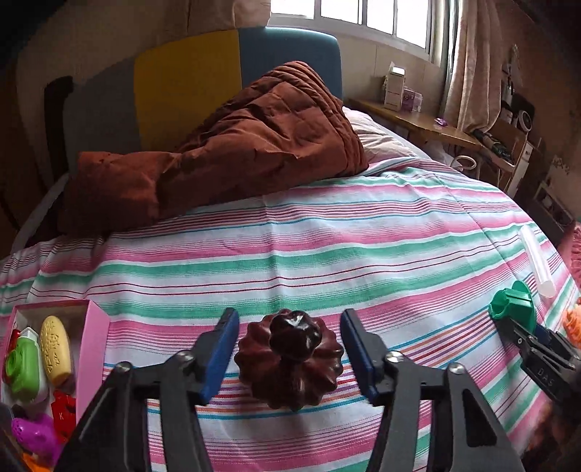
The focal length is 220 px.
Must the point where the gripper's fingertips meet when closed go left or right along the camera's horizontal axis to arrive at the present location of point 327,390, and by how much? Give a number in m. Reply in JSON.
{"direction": "right", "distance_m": 0.019}

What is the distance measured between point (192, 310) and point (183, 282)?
3.2 cm

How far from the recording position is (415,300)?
17.6 centimetres

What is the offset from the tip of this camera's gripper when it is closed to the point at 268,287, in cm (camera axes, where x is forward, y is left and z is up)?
(5.3, 1.6, 0.7)

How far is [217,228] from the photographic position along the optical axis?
23.0cm

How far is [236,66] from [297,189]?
0.604 meters

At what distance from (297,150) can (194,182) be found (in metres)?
0.141

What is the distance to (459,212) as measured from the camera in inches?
10.91

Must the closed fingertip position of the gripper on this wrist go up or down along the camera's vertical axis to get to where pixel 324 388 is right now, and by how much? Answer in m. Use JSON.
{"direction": "down", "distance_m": 0.030}

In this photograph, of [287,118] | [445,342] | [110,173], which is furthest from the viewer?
[287,118]

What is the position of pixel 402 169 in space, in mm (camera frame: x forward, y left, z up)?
(361, -216, 159)

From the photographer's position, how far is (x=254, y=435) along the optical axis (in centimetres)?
10.4

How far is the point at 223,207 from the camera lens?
0.838ft

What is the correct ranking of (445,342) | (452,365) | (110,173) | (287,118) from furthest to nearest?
(287,118) > (110,173) > (445,342) > (452,365)

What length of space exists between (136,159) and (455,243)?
41.4 centimetres

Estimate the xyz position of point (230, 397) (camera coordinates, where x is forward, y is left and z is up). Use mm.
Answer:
(121, 38, -94)

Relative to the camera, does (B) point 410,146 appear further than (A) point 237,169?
Yes

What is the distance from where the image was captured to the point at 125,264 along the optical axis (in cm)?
18.4

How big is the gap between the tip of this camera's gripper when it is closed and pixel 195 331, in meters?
0.077

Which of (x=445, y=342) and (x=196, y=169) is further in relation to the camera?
(x=196, y=169)

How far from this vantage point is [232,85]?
0.556 metres

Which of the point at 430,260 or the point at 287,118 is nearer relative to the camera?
the point at 430,260

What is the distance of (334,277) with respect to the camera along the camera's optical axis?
19.3cm

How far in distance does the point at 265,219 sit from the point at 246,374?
0.572 ft

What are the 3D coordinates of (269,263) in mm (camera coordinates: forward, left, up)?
(200, 17, -9)

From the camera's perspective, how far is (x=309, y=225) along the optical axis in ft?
0.771

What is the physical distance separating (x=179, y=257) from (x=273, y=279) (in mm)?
98
